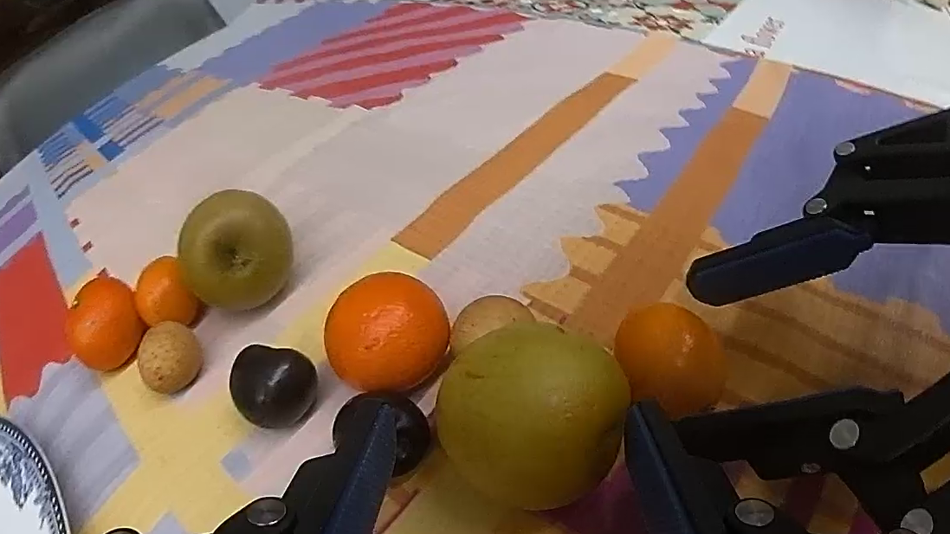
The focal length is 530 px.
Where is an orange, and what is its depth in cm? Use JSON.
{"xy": [387, 326], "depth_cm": 15.2}
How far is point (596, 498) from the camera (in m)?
0.140
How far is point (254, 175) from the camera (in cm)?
28.3
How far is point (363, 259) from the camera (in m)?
0.220
